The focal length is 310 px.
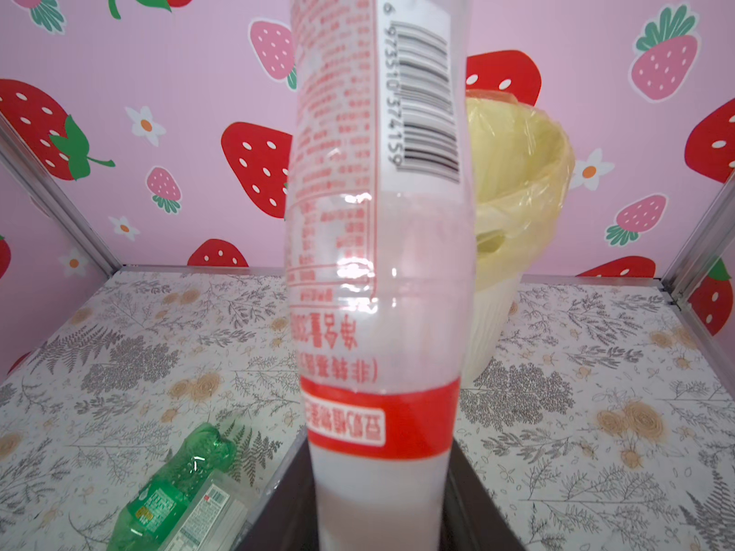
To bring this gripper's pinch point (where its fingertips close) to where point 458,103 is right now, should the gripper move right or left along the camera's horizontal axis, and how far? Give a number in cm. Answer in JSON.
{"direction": "right", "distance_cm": 1.9}

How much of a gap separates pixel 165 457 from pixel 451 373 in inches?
19.92

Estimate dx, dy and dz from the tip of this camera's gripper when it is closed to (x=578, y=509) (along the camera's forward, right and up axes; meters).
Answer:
(0.234, 0.226, -0.189)

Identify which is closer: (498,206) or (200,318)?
(498,206)

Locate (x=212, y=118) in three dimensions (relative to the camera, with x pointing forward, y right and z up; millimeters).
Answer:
(511, -252, 240)

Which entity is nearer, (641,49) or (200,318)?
(641,49)

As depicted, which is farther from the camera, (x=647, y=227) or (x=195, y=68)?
(x=647, y=227)

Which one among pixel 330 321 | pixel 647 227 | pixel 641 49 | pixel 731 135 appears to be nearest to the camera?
pixel 330 321

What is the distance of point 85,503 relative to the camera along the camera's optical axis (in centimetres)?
40.4

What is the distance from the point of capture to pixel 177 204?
2.086 feet

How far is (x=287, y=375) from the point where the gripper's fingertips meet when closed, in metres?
0.426

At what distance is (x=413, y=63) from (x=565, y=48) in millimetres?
442

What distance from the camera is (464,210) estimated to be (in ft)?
0.228

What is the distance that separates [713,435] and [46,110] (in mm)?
1079

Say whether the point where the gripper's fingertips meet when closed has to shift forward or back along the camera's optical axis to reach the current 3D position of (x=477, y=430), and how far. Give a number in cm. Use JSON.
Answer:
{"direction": "forward", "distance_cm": 30.3}

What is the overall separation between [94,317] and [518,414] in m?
0.785

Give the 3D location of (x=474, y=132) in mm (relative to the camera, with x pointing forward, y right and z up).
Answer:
(403, 144, 178)

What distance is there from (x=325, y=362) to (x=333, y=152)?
4.2cm

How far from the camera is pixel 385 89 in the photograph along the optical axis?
6.5 cm

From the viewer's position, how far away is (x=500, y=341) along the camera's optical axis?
0.482 m

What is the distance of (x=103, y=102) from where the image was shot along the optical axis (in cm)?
52.3

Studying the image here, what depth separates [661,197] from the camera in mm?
462

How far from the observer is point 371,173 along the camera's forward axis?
0.204 feet

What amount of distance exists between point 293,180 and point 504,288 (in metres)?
0.276

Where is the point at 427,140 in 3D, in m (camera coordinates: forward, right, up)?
(0.065, 0.013, 0.027)

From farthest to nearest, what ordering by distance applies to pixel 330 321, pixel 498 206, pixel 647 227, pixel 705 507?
pixel 647 227 > pixel 705 507 > pixel 498 206 > pixel 330 321

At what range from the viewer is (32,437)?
476 mm
